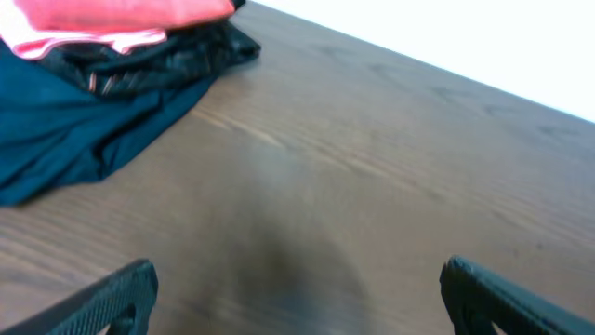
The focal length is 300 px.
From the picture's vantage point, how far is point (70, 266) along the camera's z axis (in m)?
0.195

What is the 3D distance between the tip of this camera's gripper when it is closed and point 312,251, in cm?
15.6

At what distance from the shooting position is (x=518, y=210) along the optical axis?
0.349 metres

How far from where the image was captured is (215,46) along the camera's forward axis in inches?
12.59

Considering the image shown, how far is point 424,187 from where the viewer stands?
334 mm

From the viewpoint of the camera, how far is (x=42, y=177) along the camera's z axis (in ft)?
0.687

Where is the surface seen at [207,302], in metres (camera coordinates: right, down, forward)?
(-0.063, 0.091, 0.202)

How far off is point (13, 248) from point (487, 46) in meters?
0.667

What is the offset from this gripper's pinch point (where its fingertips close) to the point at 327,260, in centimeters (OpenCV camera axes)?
(2.3, 4.1, 15.1)

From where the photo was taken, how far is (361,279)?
242 millimetres

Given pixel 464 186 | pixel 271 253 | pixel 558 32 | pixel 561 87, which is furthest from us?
pixel 561 87

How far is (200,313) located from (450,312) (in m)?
0.162

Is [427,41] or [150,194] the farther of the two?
[427,41]

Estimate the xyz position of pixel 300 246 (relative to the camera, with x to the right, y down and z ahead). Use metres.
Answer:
(0.000, 0.064, 0.249)

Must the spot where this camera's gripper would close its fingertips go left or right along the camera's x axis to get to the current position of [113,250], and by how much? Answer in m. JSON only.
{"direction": "left", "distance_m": 0.129}

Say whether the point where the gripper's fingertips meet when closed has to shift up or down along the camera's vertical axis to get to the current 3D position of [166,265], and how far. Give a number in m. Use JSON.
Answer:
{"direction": "down", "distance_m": 0.035}

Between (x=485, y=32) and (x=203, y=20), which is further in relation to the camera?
(x=485, y=32)

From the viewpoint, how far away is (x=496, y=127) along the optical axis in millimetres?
463

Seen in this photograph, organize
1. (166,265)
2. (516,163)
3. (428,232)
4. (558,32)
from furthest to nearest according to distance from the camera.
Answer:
(558,32) → (516,163) → (428,232) → (166,265)

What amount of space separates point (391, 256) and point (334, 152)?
126mm

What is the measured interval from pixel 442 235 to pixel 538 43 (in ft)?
1.430

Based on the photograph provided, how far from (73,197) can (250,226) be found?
0.134m

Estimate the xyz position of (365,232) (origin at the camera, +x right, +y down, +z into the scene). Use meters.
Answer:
(0.059, 0.058, 0.274)

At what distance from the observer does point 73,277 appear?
0.192m

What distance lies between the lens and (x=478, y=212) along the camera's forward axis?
1.079ft

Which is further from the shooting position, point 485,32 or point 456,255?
point 485,32

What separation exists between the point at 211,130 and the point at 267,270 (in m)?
0.154
